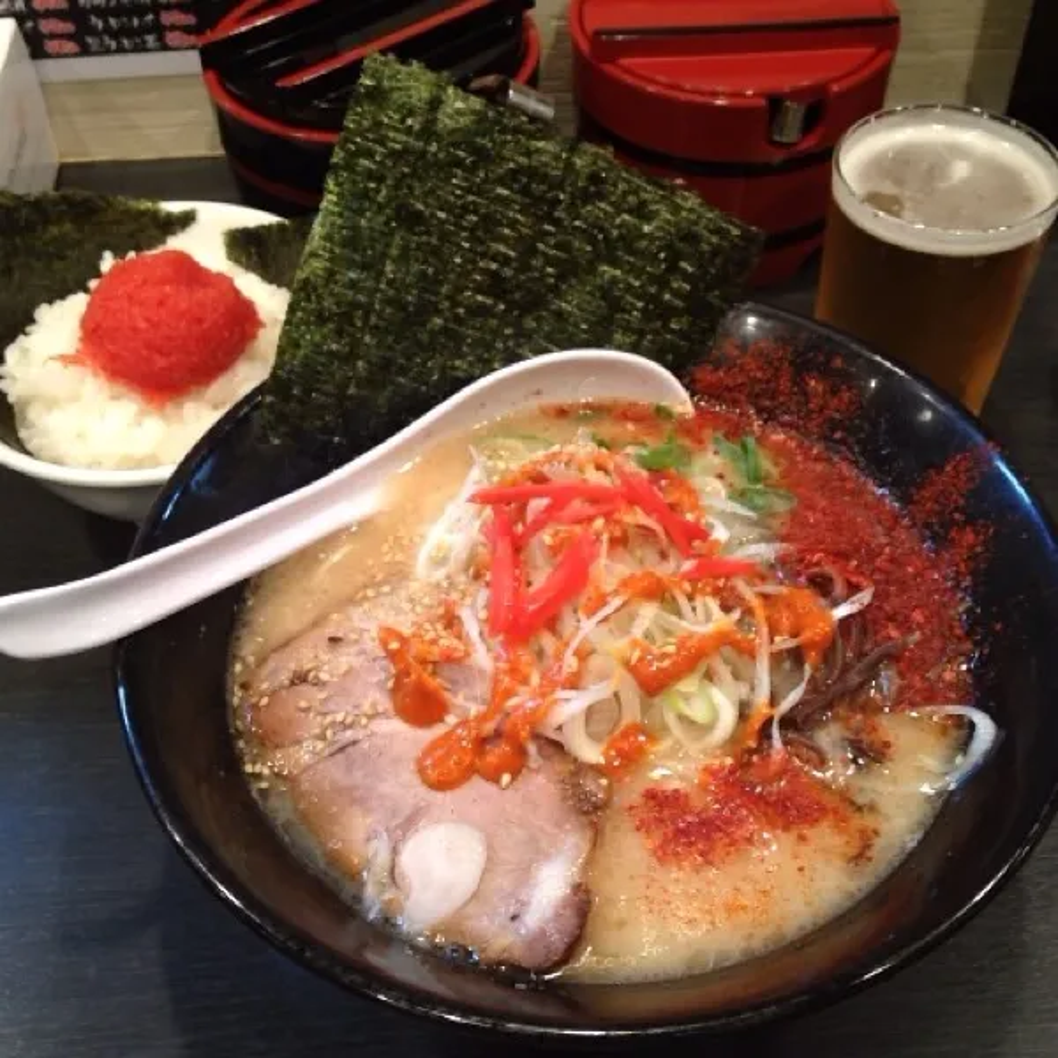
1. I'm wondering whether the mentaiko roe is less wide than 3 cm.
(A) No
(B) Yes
A
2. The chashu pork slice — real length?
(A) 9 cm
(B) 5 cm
A
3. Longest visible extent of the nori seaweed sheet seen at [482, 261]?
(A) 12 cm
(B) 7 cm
A
